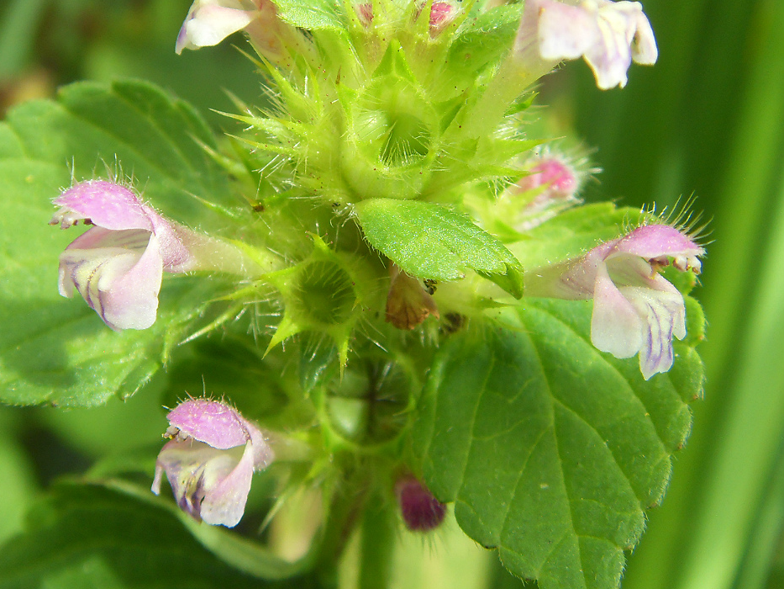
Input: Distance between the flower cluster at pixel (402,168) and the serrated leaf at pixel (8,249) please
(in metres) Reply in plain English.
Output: About 0.031 metres.
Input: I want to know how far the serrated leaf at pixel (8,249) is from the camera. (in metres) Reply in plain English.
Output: Somewhere near 0.099 metres.
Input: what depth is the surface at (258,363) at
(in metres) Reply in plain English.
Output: 0.099 metres.
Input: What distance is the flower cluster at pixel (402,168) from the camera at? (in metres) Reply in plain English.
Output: Close to 0.088 metres.
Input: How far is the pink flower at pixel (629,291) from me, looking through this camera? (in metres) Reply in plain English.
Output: 0.086 metres, roughly.
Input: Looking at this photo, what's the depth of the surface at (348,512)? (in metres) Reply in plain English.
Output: Close to 0.102 metres.
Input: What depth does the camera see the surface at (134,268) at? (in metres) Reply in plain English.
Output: The depth is 0.085 metres.
